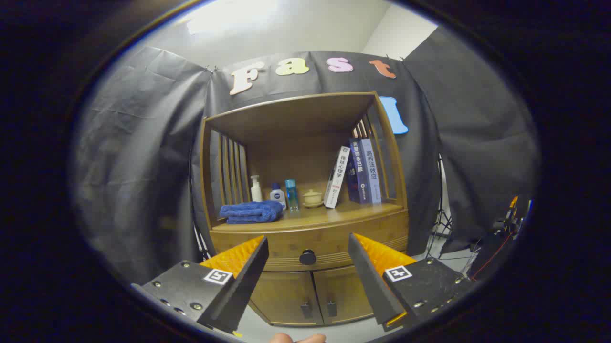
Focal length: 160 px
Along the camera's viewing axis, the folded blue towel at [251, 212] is 41.4 cm out.
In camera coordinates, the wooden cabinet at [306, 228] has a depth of 35.5 cm.
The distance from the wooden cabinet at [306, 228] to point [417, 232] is 85.5 cm.
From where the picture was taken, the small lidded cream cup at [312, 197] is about 60.3 cm away.
